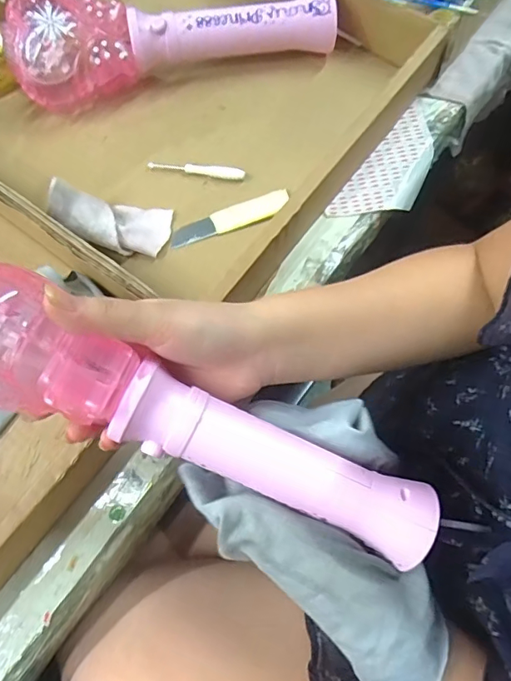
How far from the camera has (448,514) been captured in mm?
352

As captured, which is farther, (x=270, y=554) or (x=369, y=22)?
(x=369, y=22)

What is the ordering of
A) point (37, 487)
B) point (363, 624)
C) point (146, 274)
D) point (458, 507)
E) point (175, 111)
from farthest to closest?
point (175, 111)
point (146, 274)
point (458, 507)
point (37, 487)
point (363, 624)

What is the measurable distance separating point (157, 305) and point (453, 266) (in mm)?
207

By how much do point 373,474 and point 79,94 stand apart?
0.401m

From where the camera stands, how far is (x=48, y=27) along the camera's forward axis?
0.402 meters

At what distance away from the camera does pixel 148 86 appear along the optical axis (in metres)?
0.462

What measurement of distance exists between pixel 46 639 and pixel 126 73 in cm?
44.4

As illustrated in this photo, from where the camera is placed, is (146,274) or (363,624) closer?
(363,624)

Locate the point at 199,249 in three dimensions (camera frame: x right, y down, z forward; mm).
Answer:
(-46, -75, 409)

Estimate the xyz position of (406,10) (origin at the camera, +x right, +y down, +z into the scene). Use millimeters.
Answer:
(134, -293, 441)

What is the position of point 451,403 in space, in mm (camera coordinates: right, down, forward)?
(148, 48, 376)

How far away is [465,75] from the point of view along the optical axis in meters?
0.475

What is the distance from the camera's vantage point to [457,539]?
32.0 cm

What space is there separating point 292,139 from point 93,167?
0.178 m

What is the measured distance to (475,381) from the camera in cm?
37.1

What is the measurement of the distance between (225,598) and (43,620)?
0.408ft

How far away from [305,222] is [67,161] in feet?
0.735

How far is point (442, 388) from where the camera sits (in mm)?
392

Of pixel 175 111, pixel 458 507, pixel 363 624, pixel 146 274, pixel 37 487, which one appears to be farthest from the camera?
pixel 175 111

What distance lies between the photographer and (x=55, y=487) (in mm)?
301

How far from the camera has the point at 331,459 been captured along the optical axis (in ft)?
0.929
